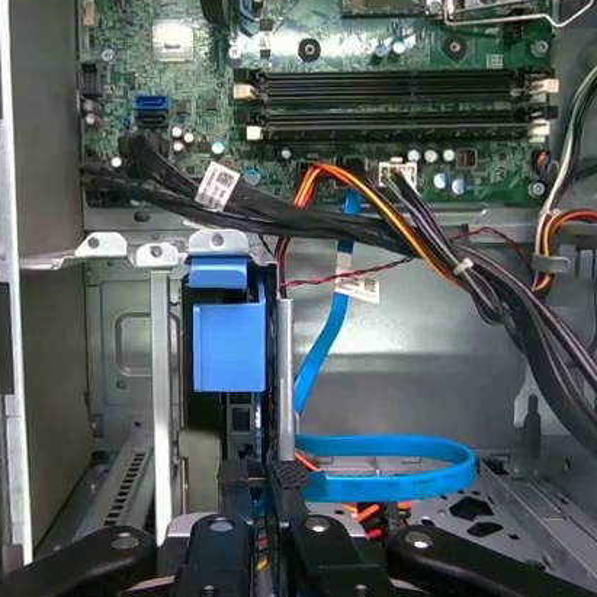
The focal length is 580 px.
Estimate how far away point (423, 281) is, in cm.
32.7
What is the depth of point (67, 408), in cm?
28.1
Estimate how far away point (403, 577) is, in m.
0.107
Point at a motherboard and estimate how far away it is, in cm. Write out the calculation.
Location: (278, 41)
Edges: (80, 57), (551, 57)
Size in pixels = 551 - 80 = 471 px
Actual size ~ 24.7 cm
Depth = focal length * actual size / size in pixels = 580 * 24.7 / 471 = 30.4 cm
